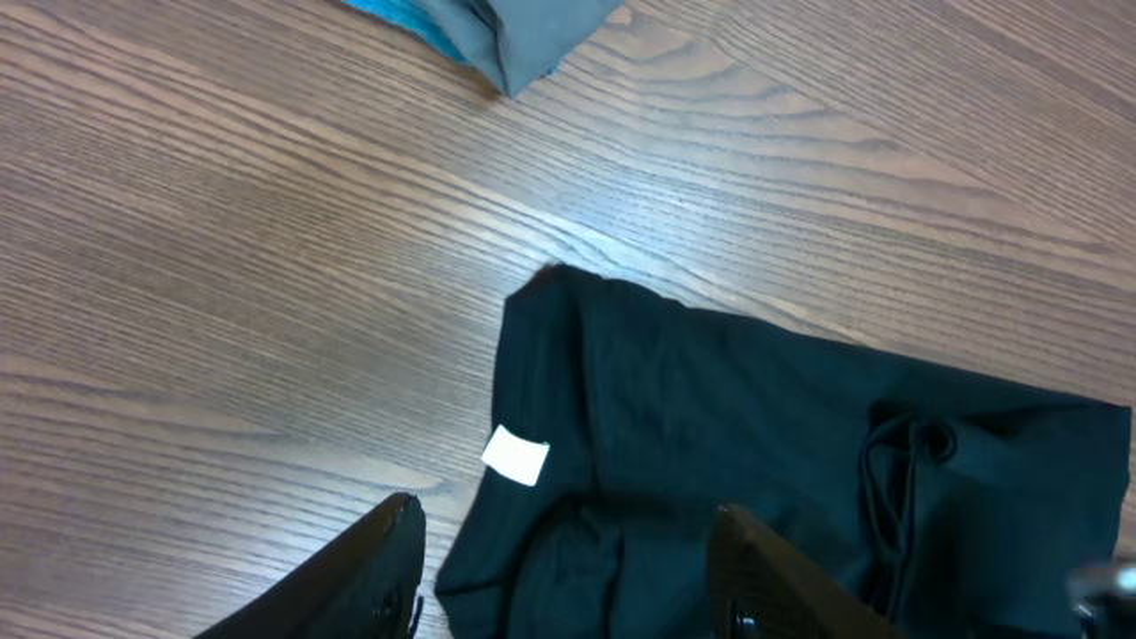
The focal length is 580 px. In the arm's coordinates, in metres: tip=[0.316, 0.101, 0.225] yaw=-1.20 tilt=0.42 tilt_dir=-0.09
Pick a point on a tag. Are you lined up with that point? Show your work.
Tag: pixel (517, 457)
Where the gripper would land: (489, 345)
Offset right in the picture ≈ 0.015 m
Offset up in the picture ≈ -0.065 m
Picture right, in the arm's axes = (cos(yaw), sin(yaw)) = (cos(-1.20), sin(-1.20)) = (0.362, -0.932)
Picture up, in the arm's axes = (-sin(yaw), cos(yaw)) = (0.932, 0.362)
Move = offset right × picture right + offset up × picture up = 0.015 × (0.362, -0.932) + (-0.065) × (0.932, 0.362) = (-0.055, -0.038) m
Target = tip + move = (0.316, 0.101) + (-0.055, -0.038) = (0.261, 0.063) m
Length of the move = √((-0.055)² + (-0.038)²) = 0.067 m
Lined up (within 0.02 m)? 0.067 ≥ 0.02, so no
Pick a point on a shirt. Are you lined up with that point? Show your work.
Shirt: pixel (764, 442)
Where the gripper would land: (489, 345)
Offset right in the picture ≈ 0.168 m
Offset up in the picture ≈ -0.063 m
Picture right, in the arm's axes = (cos(yaw), sin(yaw)) = (cos(-1.20), sin(-1.20)) = (0.362, -0.932)
Picture up, in the arm's axes = (-sin(yaw), cos(yaw)) = (0.932, 0.362)
Move = offset right × picture right + offset up × picture up = 0.168 × (0.362, -0.932) + (-0.063) × (0.932, 0.362) = (0.002, -0.179) m
Target = tip + move = (0.316, 0.101) + (0.002, -0.179) = (0.318, -0.078) m
Length of the move = √(0.002² + (-0.179)²) = 0.179 m
Lined up (within 0.02 m)? 0.179 ≥ 0.02, so no
